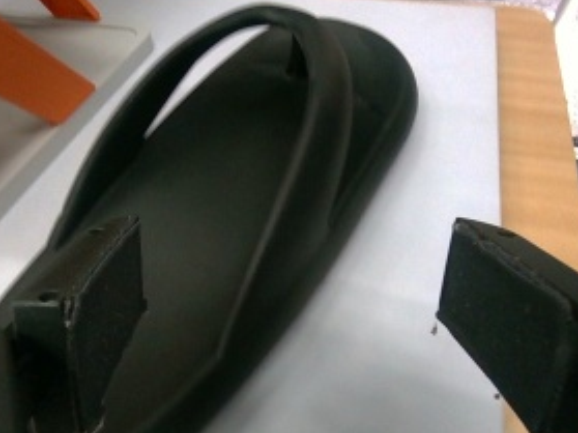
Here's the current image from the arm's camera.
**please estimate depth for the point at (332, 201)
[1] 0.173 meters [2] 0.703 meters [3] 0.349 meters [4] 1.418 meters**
1

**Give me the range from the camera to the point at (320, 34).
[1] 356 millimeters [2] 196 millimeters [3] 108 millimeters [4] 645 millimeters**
2

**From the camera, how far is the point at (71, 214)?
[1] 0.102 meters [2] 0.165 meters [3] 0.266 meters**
2

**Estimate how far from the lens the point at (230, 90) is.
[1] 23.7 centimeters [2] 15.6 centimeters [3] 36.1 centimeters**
1

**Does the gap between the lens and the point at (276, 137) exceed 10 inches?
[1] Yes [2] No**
2

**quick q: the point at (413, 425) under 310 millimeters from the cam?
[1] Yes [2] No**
1

